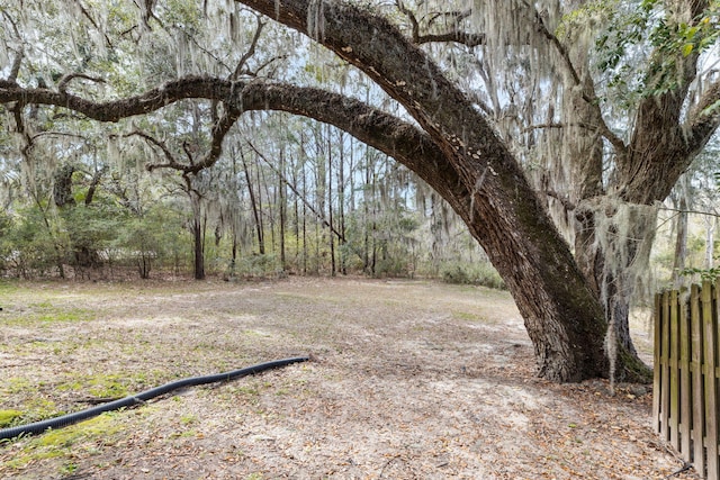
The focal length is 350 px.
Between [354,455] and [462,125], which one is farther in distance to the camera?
[462,125]

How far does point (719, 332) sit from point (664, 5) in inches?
103

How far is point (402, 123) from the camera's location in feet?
10.5

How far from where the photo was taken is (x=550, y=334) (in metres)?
3.02

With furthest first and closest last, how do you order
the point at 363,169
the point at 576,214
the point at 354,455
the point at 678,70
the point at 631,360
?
1. the point at 363,169
2. the point at 576,214
3. the point at 631,360
4. the point at 678,70
5. the point at 354,455

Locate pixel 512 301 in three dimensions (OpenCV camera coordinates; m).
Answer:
(4.52, 1.83, 10.42)

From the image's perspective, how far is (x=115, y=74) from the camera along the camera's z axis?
768 cm

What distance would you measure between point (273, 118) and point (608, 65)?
27.7 ft

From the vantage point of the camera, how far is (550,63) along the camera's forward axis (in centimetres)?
357

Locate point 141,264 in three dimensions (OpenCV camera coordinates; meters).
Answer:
(-6.51, 0.74, 10.46)

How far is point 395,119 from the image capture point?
323cm

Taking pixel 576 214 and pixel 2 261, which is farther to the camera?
pixel 2 261

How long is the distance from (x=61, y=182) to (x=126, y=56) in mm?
4664

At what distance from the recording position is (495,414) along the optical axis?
2.46m

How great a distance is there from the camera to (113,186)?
35.8 feet

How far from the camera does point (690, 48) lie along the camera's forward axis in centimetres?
191

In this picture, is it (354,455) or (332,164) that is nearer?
(354,455)

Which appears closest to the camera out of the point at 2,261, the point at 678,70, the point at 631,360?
the point at 678,70

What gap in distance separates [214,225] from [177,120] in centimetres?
325

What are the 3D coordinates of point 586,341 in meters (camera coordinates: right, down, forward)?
(1.92, 0.86, 2.97)

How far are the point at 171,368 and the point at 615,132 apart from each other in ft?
21.2

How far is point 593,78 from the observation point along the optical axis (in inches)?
155

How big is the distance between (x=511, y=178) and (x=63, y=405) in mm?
3538
